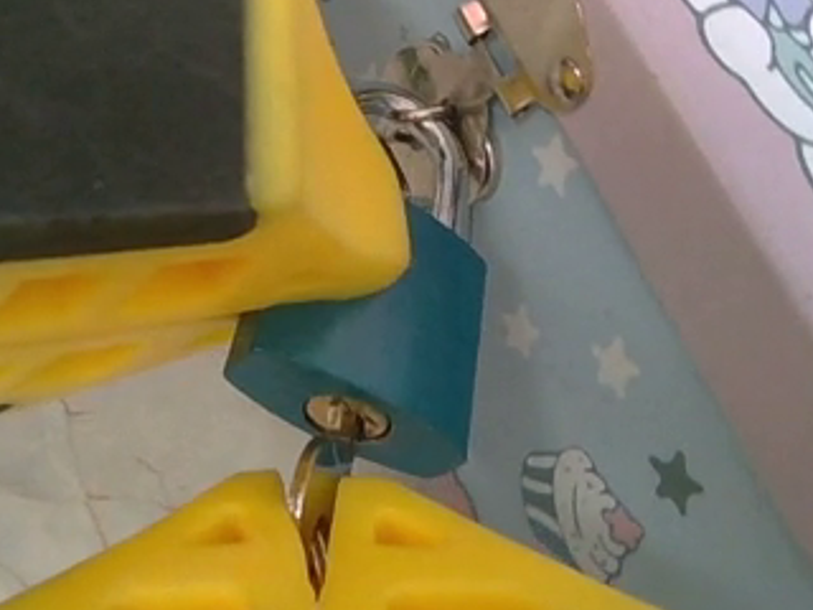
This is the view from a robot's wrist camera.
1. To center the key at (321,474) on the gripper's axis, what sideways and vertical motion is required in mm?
0 mm right / 7 mm up
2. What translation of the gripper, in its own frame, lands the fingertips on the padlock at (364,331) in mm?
4 mm right / 17 mm up / 9 mm forward
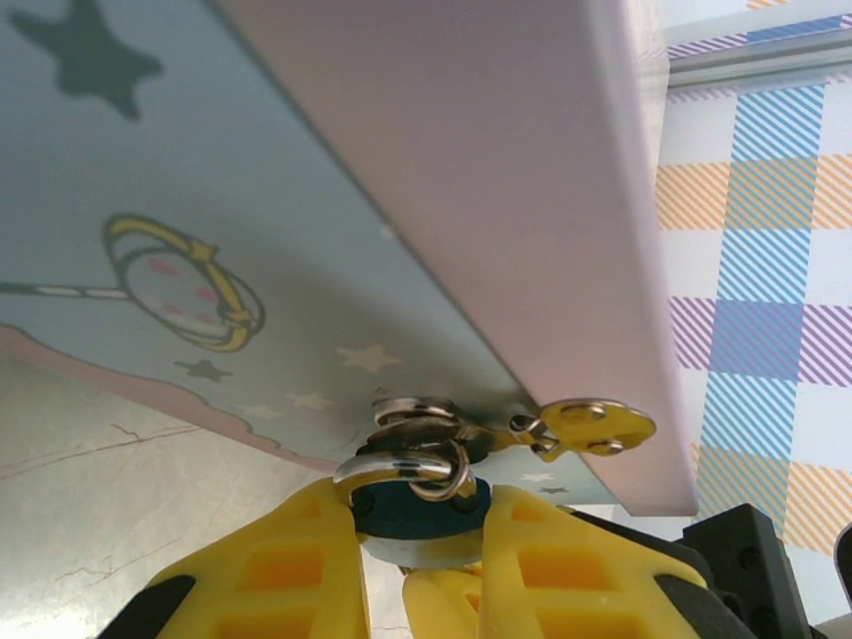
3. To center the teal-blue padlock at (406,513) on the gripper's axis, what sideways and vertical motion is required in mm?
3 mm left / 6 mm up
